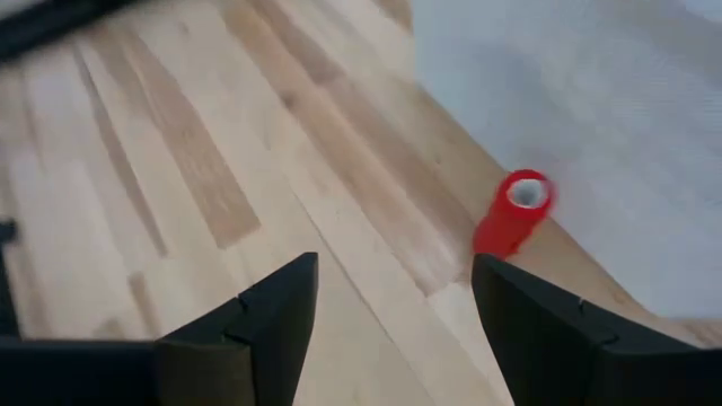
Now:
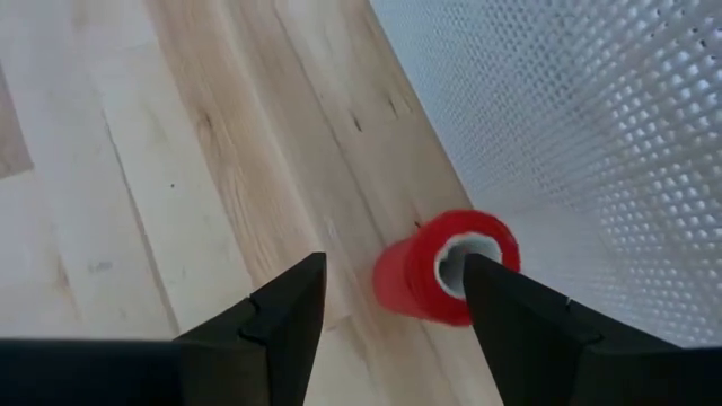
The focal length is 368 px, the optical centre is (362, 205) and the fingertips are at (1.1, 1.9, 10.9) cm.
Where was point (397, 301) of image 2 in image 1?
[494, 237]
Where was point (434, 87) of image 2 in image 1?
[472, 114]
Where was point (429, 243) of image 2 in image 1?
[502, 193]
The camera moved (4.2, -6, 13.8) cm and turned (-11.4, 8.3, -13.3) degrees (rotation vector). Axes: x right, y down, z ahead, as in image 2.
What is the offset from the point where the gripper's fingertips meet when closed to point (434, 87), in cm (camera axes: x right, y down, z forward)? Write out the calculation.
Same point in image 1: (472, 114)
Lens distortion: small, but there's too little parallax to triangulate reliably
Estimated depth ≈ 21.0 cm
Right of the camera = (x − centre x) × depth / focal length = (434 − 362) × 21.0 / 368 = 4.1 cm
Down from the camera = (y − centre y) × depth / focal length = (87 − 205) × 21.0 / 368 = -6.7 cm
From the fingertips = (right, down, depth) − fingertips = (4.1, -6.7, 21.0) − (1.1, 1.9, 10.9) = (3.0, -8.6, 10.1) cm
Between the fingers? no
